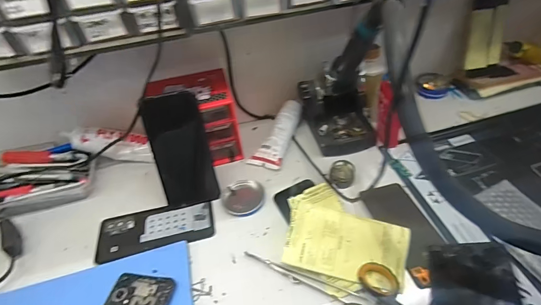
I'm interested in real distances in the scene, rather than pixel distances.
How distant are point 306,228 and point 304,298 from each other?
0.082m

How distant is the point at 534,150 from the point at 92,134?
0.700 metres

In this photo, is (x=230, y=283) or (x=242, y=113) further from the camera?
(x=242, y=113)

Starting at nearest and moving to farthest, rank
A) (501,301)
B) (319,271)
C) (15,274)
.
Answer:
1. (501,301)
2. (319,271)
3. (15,274)

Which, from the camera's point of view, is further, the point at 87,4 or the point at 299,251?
the point at 299,251

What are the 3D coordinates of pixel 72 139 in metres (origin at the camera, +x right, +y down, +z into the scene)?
(-0.302, -0.020, 0.532)

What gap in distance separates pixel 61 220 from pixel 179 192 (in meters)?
0.173

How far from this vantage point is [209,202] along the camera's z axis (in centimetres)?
50.6

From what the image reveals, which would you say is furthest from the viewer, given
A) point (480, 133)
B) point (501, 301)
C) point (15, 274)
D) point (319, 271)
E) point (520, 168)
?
point (480, 133)

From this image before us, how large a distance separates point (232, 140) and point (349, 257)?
25.5 centimetres

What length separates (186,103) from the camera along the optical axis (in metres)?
0.475

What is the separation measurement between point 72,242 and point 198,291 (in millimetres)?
204

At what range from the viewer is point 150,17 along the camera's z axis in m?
0.376

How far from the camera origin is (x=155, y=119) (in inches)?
18.52

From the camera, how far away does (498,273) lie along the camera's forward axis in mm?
296

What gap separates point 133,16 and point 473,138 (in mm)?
541

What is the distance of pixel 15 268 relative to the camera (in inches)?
17.84

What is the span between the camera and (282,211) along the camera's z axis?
481mm

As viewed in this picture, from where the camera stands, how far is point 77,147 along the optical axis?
0.533 m

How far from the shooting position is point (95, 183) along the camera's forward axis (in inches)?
21.75

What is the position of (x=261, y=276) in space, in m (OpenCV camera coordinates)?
(-0.011, 0.151, 0.414)

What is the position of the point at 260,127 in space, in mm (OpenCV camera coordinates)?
(-18, -47, 635)

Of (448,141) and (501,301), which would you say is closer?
(501,301)
